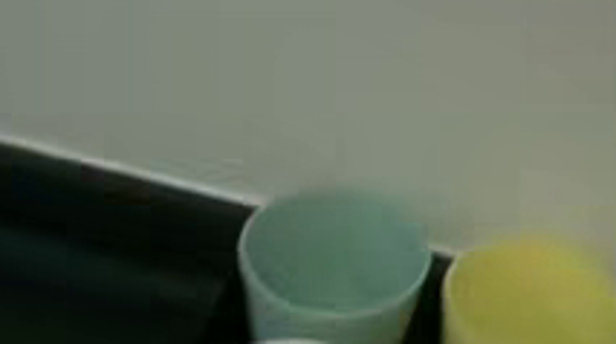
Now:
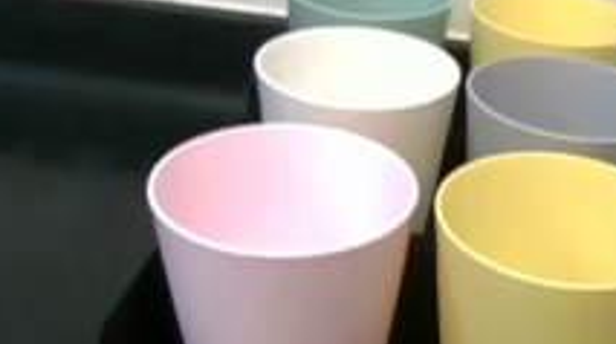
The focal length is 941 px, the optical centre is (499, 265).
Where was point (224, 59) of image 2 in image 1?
[185, 245]
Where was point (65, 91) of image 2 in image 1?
[20, 263]
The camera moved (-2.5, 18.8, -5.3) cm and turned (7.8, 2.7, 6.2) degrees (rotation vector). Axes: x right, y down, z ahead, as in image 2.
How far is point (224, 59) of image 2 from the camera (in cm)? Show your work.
In image 1: (185, 245)
Lens distortion: small
Corrected for the turn = (185, 245) rotated by (-7.8, -2.7, -6.2) degrees = (139, 412)
Shift in y = 412 − 59 = 353 px
Pixels from centre = 412 − 265 = 147 px
Depth = (focal length × move down − pixels from centre × move ahead) ÷ shift = (941 × 18.8 − 147 × (-5.3)) ÷ 353 = (17690.8 − (-779.1)) ÷ 353 = 18469.9 ÷ 353 = 52.3 cm
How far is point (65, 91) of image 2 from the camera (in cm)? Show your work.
In image 1: (20, 263)
Lens distortion: small
Corrected for the turn = (20, 263) rotated by (-7.8, -2.7, -6.2) degrees = (-34, 450)
Shift in y = 450 − 91 = 359 px
Pixels from centre = 450 − 265 = 185 px
Depth = (focal length × move down − pixels from centre × move ahead) ÷ shift = (941 × 18.8 − 185 × (-5.3)) ÷ 359 = (17690.8 − (-980.5)) ÷ 359 = 18671.3 ÷ 359 = 52.0 cm
